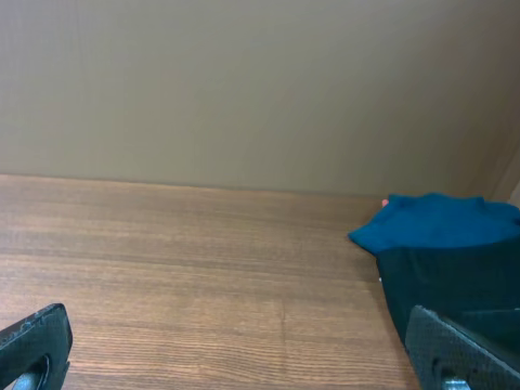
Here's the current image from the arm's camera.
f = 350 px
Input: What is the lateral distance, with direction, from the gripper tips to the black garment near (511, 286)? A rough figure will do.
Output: For the black garment near (511, 286): 11 inches to the right.
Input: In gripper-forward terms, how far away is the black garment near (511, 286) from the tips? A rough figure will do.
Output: 9 inches.
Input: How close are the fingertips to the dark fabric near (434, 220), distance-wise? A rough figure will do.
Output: The dark fabric near (434, 220) is 18 inches away.
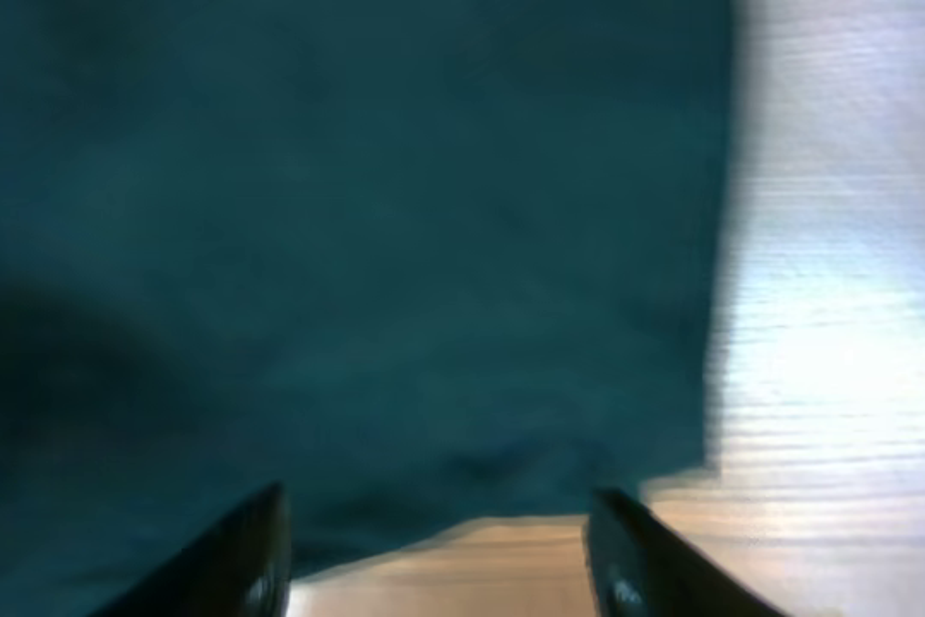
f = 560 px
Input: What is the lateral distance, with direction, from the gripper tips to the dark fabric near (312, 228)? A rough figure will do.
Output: For the dark fabric near (312, 228): 2 inches to the left.
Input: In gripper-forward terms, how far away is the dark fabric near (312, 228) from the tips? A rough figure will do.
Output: 5 inches.
